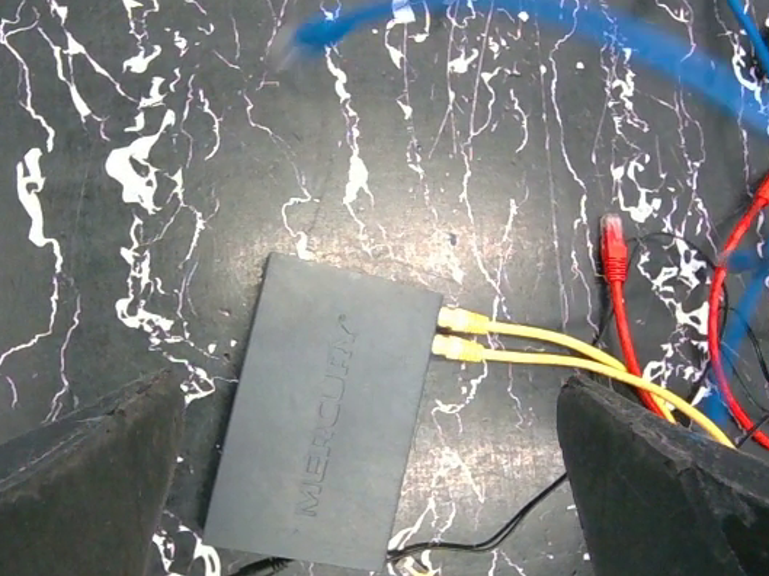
closer_to_gripper the red plug @ (614, 252) vs the yellow plug @ (460, 349): yellow plug
